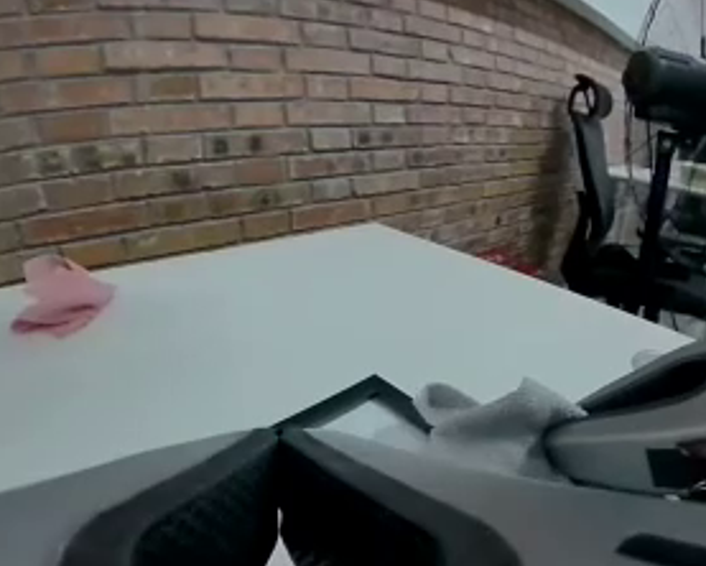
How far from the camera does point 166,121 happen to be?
610 mm

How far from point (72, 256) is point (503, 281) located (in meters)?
0.697

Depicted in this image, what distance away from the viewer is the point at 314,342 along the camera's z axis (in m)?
0.329

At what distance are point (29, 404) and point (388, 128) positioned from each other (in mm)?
926

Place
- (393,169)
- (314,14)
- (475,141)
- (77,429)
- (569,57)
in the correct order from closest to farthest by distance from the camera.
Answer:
(77,429) < (314,14) < (393,169) < (475,141) < (569,57)

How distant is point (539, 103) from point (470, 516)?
1615mm

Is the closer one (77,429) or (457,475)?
(457,475)

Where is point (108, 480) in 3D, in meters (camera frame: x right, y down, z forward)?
(-0.047, 0.042, 0.064)

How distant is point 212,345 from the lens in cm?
31.6

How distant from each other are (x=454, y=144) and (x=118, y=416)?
3.648 ft

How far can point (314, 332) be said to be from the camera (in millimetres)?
346

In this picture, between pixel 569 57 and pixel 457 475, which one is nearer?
pixel 457 475

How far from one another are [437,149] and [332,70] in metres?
0.404

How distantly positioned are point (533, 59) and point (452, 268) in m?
1.218

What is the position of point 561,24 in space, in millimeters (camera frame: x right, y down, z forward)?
(897, -1019, 1328)

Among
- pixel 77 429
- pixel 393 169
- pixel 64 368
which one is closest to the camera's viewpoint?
pixel 77 429

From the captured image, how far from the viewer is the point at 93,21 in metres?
0.469

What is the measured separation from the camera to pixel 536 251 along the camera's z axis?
1612mm

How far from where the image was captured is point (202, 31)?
59.2 cm

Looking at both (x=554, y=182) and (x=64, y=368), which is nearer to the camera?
(x=64, y=368)

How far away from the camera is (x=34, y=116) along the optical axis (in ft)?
1.522

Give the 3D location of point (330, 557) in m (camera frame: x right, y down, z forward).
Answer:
(-0.003, 0.066, 0.083)

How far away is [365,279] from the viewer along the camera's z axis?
0.464 m
